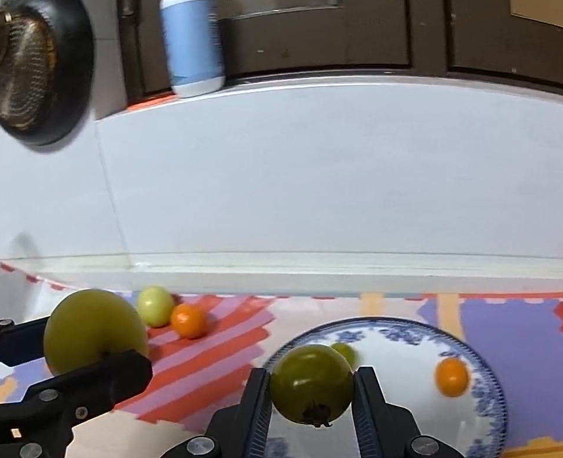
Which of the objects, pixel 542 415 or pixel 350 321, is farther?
pixel 350 321

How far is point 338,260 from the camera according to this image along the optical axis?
1.312ft

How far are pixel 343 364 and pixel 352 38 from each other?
1.202 feet

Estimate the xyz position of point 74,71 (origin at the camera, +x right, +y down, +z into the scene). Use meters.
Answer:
(-0.240, -0.190, 0.339)

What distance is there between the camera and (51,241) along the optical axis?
489mm

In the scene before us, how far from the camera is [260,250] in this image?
1.370 ft

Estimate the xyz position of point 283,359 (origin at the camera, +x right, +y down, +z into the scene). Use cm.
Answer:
(0.0, 4.1, 10.9)

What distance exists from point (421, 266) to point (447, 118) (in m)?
0.163

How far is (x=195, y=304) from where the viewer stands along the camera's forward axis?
0.428 m

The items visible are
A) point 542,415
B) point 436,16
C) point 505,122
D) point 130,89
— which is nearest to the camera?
point 542,415

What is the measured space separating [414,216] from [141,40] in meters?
0.403

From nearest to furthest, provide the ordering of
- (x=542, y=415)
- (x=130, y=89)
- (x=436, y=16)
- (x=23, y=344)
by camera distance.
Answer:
(x=23, y=344), (x=542, y=415), (x=436, y=16), (x=130, y=89)

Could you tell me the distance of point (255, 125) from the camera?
0.358 metres

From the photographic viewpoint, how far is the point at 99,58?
0.377 metres

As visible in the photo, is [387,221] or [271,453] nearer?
[271,453]

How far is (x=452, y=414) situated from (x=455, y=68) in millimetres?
355

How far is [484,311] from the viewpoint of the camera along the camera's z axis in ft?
1.118

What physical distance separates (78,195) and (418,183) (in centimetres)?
42.7

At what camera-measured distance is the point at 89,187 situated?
431 millimetres

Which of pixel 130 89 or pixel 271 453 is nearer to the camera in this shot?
pixel 271 453

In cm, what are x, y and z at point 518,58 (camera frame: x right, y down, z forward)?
(26.1, -20.8, 31.6)

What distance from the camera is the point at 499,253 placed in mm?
353

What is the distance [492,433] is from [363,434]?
20.6 centimetres
